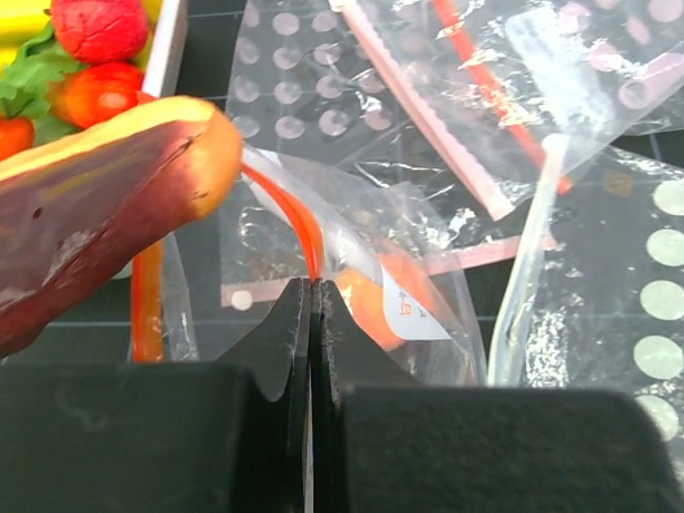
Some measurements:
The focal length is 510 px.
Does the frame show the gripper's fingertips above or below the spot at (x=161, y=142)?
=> below
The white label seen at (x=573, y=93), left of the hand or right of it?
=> right
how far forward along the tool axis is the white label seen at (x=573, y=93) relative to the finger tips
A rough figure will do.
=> around 10 in
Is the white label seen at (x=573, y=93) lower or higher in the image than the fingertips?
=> higher
